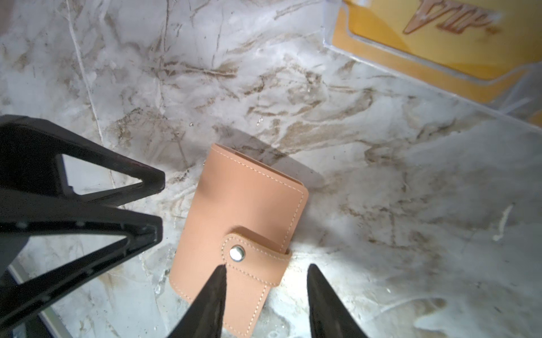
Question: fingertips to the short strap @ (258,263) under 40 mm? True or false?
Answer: true

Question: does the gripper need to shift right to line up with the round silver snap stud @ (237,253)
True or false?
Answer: false

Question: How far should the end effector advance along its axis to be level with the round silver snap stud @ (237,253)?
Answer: 2.1 cm from the fingertips.

